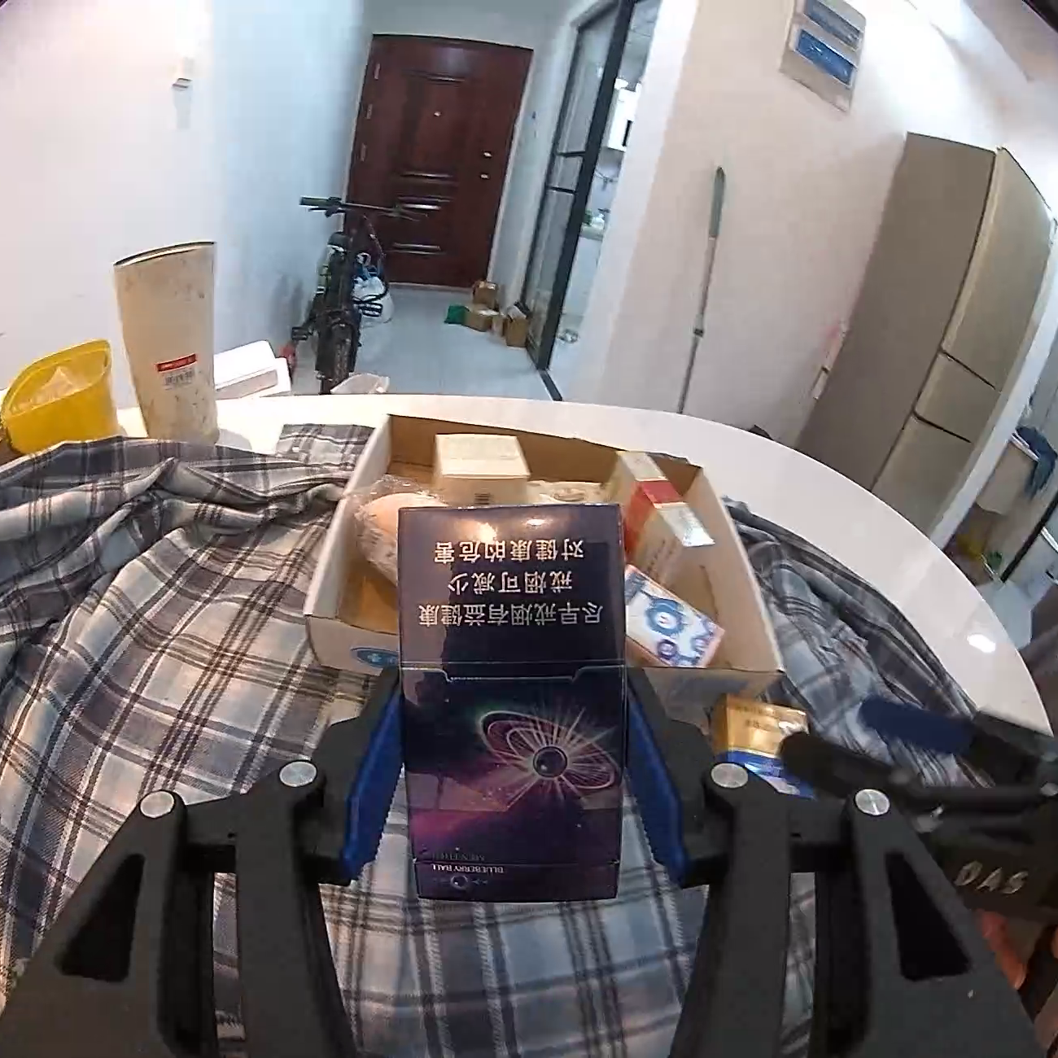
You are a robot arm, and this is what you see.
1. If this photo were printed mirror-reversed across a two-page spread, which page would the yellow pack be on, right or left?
left
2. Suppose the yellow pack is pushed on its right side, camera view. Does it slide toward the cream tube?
yes
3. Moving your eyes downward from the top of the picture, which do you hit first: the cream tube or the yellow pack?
the cream tube
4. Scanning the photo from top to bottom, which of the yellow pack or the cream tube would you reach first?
the cream tube
